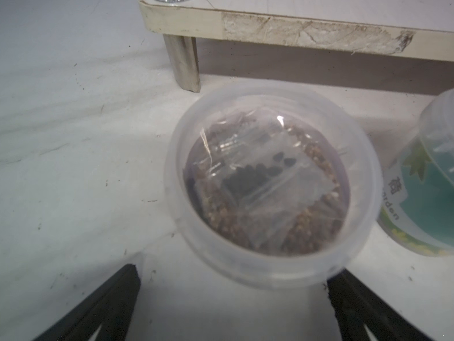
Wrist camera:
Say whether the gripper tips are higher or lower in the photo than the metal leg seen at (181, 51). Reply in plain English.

In the photo, the gripper tips appear lower than the metal leg seen at (181, 51).

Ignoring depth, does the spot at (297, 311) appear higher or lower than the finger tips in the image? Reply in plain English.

In the image, the spot at (297, 311) appears lower than the finger tips.

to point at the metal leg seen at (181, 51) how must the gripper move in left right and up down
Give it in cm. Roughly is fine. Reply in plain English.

4 centimeters left and 9 centimeters up in the tool frame.

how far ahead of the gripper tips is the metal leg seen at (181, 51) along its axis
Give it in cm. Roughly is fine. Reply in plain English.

10 centimeters more.

